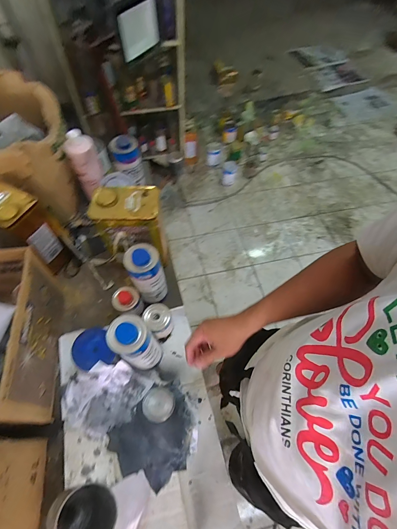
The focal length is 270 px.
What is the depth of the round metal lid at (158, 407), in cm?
63.2
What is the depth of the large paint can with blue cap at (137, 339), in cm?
61.6
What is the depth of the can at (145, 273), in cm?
71.7
